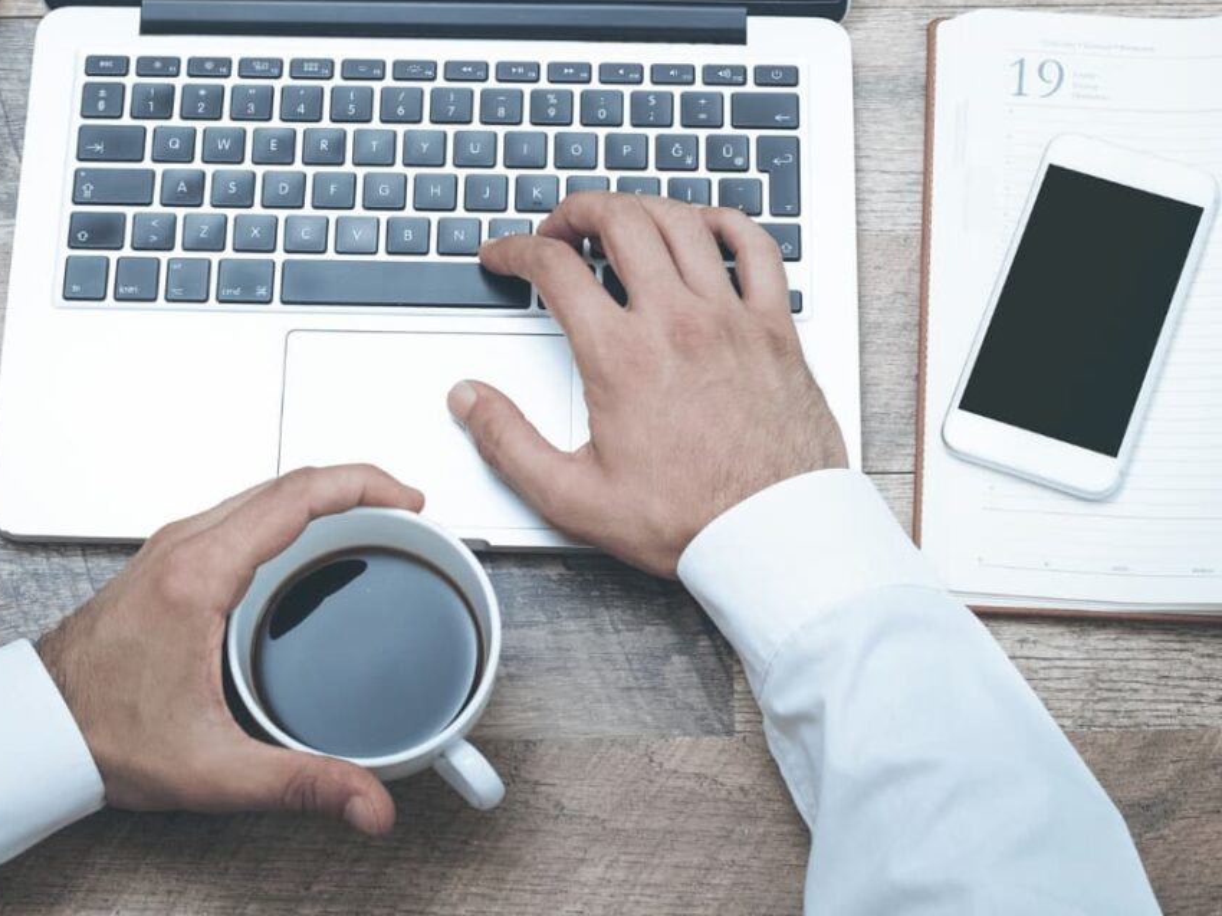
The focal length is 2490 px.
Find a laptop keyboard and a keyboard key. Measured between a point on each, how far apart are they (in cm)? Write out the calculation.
Laptop keyboard: pixel (398, 171), depth ≈ 93.5 cm
Keyboard key: pixel (403, 286), depth ≈ 92.0 cm
Gap in the image plane ≈ 4.3 cm
Depth gap = 93.5 - 92.0 = 1.5 cm
Total distance = √(gap in the image plane² + depth gap²) = √(4.3² + 1.5²) = 4.6 cm
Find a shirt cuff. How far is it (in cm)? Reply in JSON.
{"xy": [795, 561], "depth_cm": 85.0}
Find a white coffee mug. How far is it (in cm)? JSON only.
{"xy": [440, 560], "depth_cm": 83.9}
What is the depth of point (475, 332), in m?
0.92
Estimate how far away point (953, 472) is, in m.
0.91
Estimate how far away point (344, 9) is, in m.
0.96
